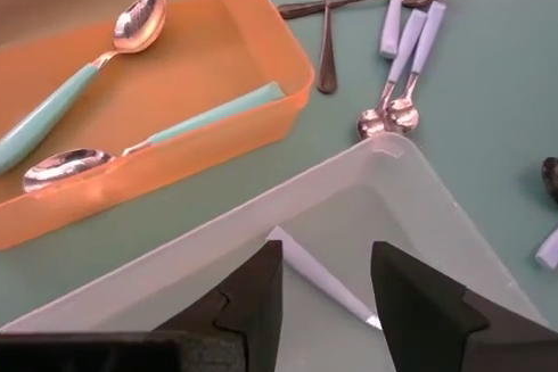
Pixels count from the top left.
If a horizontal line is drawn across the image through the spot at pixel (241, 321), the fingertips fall above it.
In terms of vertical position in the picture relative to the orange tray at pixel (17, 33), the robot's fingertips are further down.
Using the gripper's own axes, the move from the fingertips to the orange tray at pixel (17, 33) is 9 inches to the left, 3 inches up and 9 inches forward.
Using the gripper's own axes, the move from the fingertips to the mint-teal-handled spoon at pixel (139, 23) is 5 inches to the left, 3 inches up and 9 inches forward.
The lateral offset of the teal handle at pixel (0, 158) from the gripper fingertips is 8 inches to the left.
